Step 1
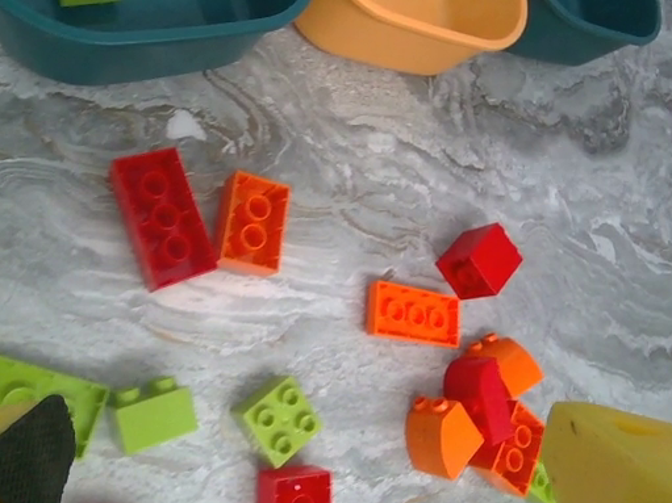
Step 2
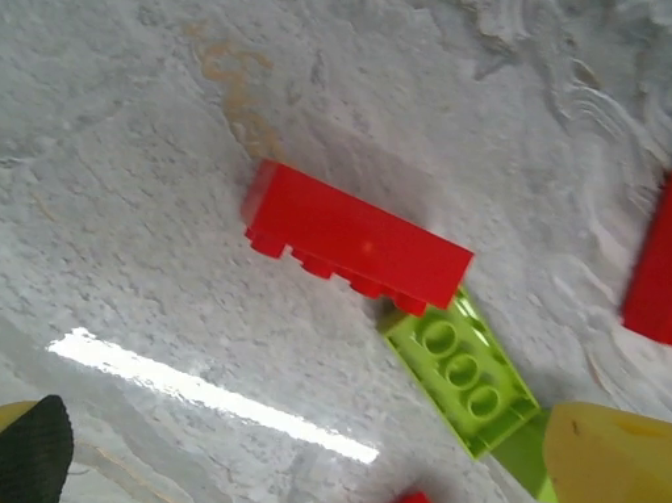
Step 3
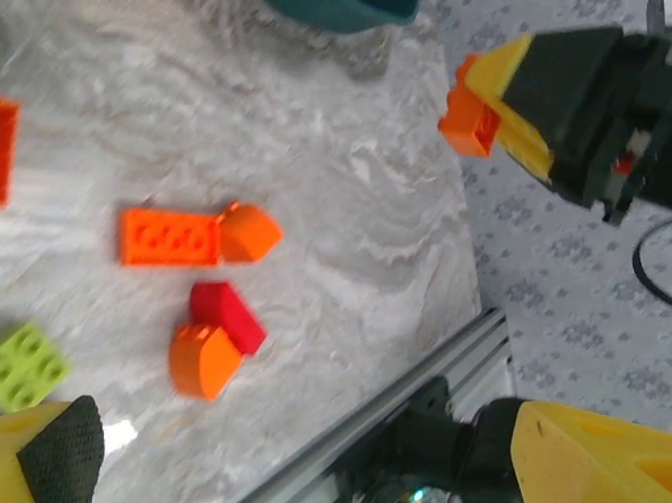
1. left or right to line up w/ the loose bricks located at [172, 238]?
left
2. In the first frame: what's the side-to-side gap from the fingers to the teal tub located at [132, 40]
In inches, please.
Around 2.7 inches to the left.
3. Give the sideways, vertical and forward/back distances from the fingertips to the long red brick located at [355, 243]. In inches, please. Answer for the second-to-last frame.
0.6 inches to the right, 0.4 inches up and 2.3 inches forward.
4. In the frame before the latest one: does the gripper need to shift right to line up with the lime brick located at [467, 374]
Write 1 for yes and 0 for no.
1
